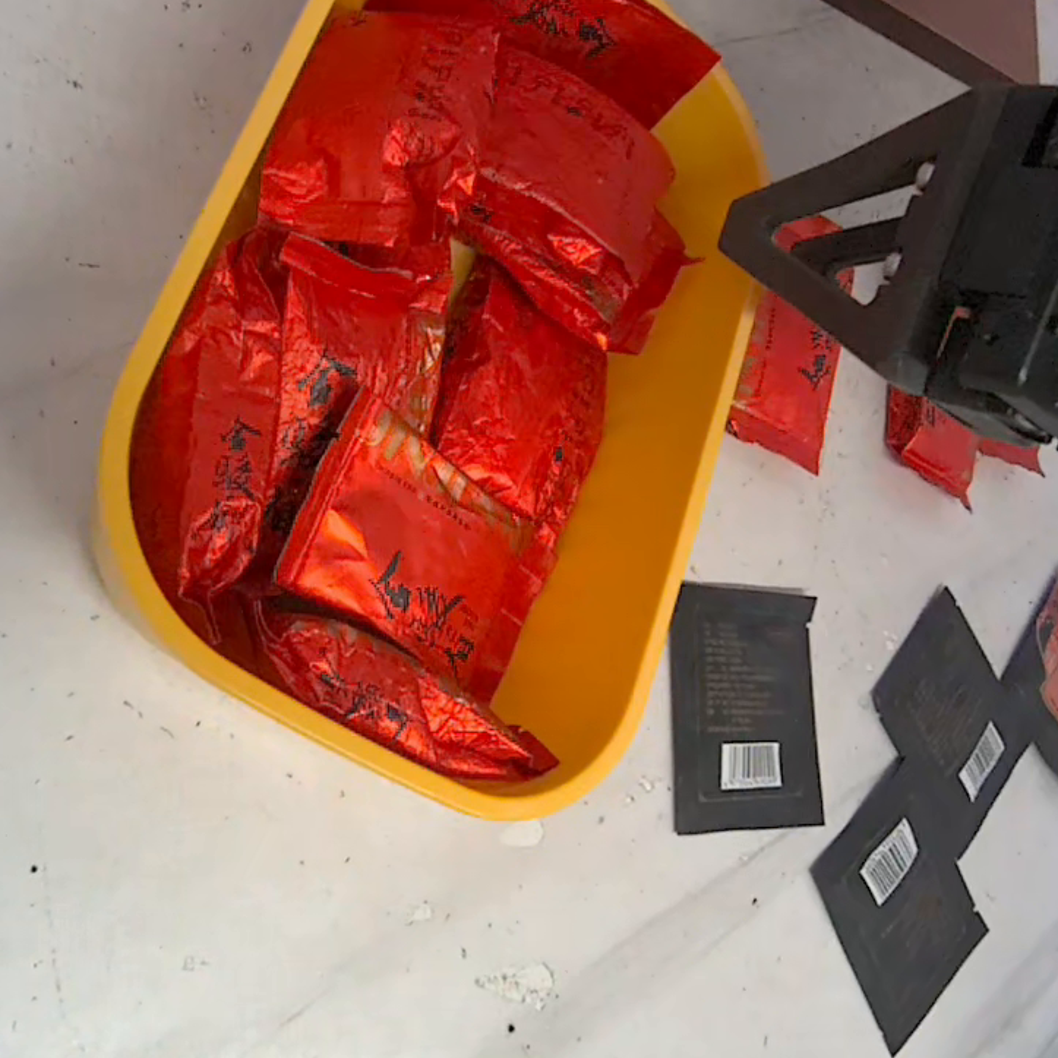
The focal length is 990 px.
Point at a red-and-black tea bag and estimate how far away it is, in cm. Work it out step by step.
Pixel: (368, 171)
Opposite edges: (283, 108), (478, 147)
Apparent span = sqrt((478 - 283)^2 + (147 - 108)^2) = 199 px
Physical span: about 5.5 cm
Depth = focal length * physical span / apparent span = 990 * 5.5 / 199 = 27.4 cm
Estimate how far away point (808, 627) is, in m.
0.418
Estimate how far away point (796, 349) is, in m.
0.409
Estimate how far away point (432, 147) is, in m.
0.267
